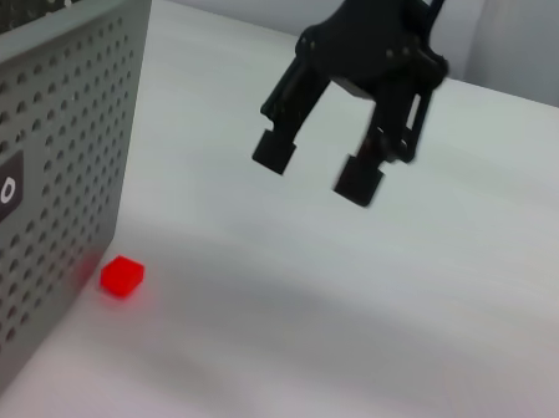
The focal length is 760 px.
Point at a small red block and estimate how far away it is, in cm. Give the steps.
Position in the image: (121, 275)
Edge pixels: (107, 290), (136, 261)
Size in pixels = √((136 − 107)² + (290 − 261)²) = 41 px
Real size ≈ 2.0 cm
Depth = focal length × real size / size in pixels = 760 × 2.0 / 41 = 37.1 cm
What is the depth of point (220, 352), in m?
0.35
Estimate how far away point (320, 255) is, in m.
0.44
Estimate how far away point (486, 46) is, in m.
0.85
